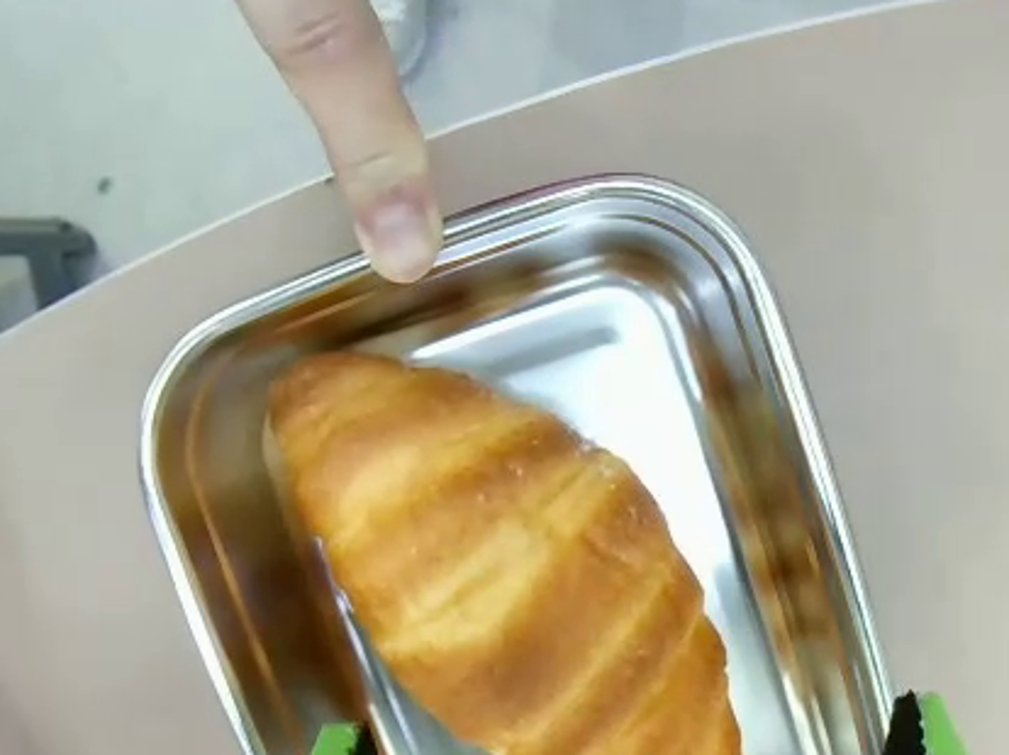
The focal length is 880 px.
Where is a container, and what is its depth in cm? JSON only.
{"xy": [798, 534], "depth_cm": 18.4}
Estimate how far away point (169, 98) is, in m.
1.114
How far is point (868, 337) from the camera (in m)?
0.214
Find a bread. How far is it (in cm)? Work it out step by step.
Pixel: (510, 590)
Edges: (391, 673), (658, 506)
Span in the image = sqrt((658 - 391)^2 + (673 - 506)^2) = 315 px
Actual span ≈ 6.7 cm
Distance from the camera = focal length * actual span / span in the image = 880 * 6.7 / 315 = 18.7 cm
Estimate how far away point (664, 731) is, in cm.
18.9
